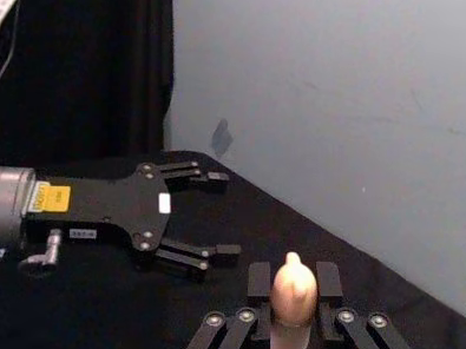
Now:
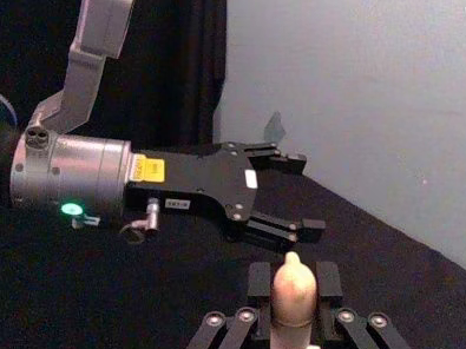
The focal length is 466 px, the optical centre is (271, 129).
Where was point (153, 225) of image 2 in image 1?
[52, 260]
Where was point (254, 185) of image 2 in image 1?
[167, 210]
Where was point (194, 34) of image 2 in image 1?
[138, 39]
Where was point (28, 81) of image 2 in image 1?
out of view
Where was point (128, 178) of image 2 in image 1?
[26, 209]
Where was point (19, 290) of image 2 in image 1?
out of view
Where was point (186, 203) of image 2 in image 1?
[93, 232]
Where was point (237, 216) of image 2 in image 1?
[145, 245]
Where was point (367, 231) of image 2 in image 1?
[309, 241]
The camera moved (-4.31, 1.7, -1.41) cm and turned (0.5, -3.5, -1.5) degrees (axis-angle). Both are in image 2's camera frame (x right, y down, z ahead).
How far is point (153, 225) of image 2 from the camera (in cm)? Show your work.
Match in image 1: (52, 260)
Lens distortion: small
With the camera's turn undone = (52, 260) rotated by (-0.5, 3.5, 1.5) degrees = (82, 256)
Disparity in x = 82 - 153 = -71 px
Pixels from centre = 82 - 271 = -189 px
Depth = (focal length * move right - pixels from centre * move ahead) / disparity = (466 * (-4.31) - (-189) * (-1.41)) / (-71) = (-2008.46 - 266.49) / (-71) = -2274.95 / (-71) = 32.0 cm
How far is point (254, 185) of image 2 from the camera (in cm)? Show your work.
Match in image 1: (167, 210)
Lens distortion: small
With the camera's turn undone = (167, 210) rotated by (-0.5, 3.5, 1.5) degrees = (194, 211)
Disparity in x = 194 - 254 = -60 px
Pixels from centre = 194 - 271 = -77 px
Depth = (focal length * move right - pixels from centre * move ahead) / disparity = (466 * (-4.31) - (-77) * (-1.41)) / (-60) = (-2008.46 - 108.57) / (-60) = -2117.03 / (-60) = 35.3 cm
